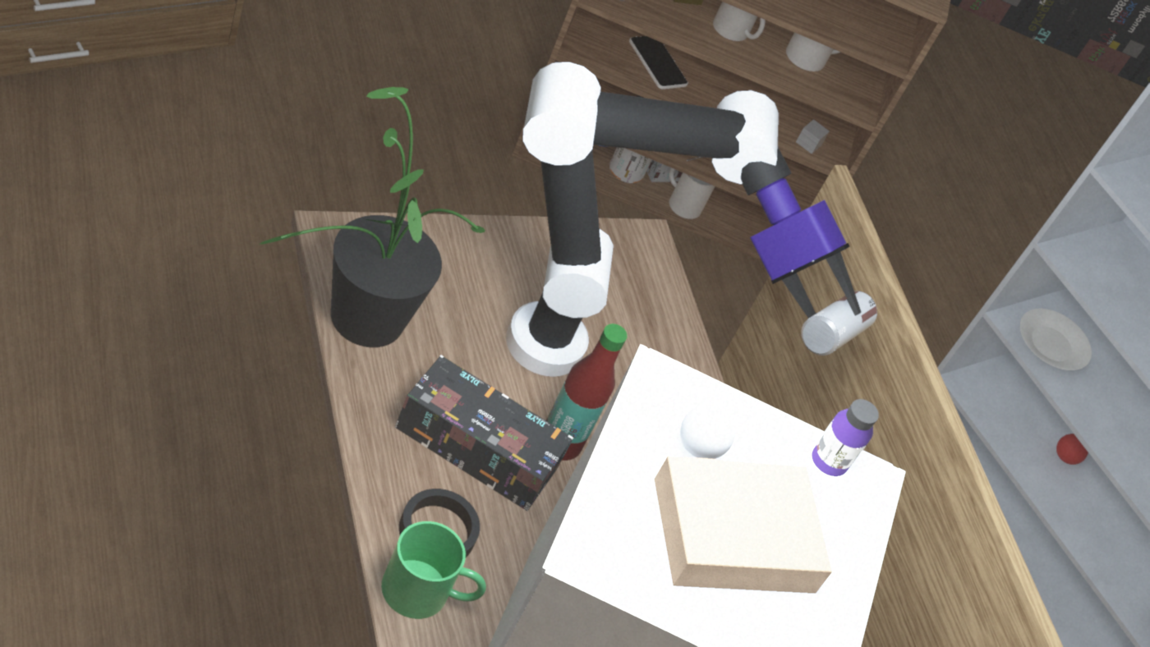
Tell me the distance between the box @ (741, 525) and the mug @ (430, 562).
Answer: It comes to 0.54 meters.
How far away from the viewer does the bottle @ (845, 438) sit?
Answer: It's 1.73 meters away.
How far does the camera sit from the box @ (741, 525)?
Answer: The depth is 1.64 meters.
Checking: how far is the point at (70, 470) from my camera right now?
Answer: The depth is 3.01 meters.
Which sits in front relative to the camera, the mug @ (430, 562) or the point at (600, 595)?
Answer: Looks like the point at (600, 595).
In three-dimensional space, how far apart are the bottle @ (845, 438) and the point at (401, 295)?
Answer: 0.67 meters
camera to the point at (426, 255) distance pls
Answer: 2.21 meters from the camera.
